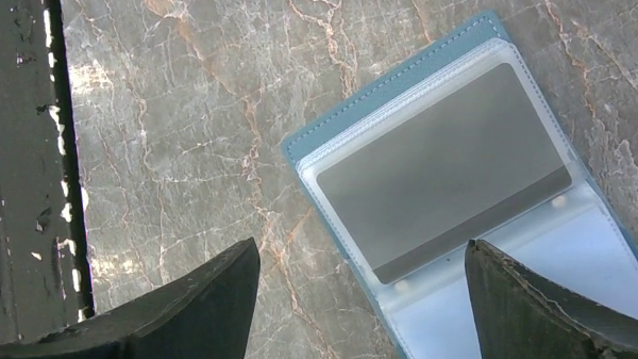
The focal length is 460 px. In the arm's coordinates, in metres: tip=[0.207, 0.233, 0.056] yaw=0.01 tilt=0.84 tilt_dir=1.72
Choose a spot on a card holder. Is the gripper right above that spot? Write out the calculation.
Card holder: at (438, 164)
Going straight down, the gripper lands at: (375, 234)
Gap right in the image ≈ 0.025 m
Gap up in the image ≈ 0.028 m
Image right, in the arm's axes = (cos(yaw), sin(yaw)) = (cos(0.01), sin(0.01)) = (1.000, 0.010)
Image up, in the arm's axes = (-sin(yaw), cos(yaw)) = (-0.010, 1.000)
Move = gap right × image right + gap up × image up = 0.025 × (1.000, 0.010) + 0.028 × (-0.010, 1.000) = (0.025, 0.028) m
New position = tip + move = (0.207, 0.233) + (0.025, 0.028) = (0.232, 0.261) m
Length of the move = √(0.025² + 0.028²) = 0.038 m
Lined up (within 0.02 m)? 0.038 ≥ 0.02, so no
